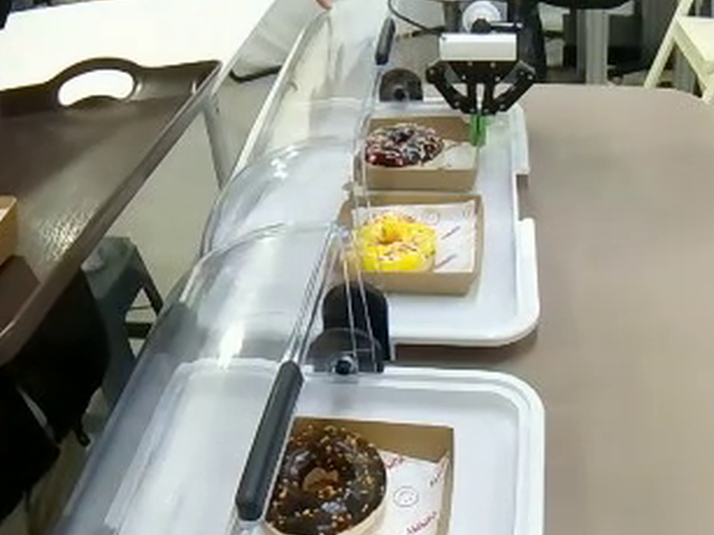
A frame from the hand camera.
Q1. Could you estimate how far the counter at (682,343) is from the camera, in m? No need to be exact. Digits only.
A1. 0.70

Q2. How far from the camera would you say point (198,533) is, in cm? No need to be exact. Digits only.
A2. 56

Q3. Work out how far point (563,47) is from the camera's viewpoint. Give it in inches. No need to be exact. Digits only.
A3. 120

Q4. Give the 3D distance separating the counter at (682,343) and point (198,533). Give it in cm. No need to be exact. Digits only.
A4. 43

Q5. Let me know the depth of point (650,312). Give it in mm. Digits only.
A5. 732

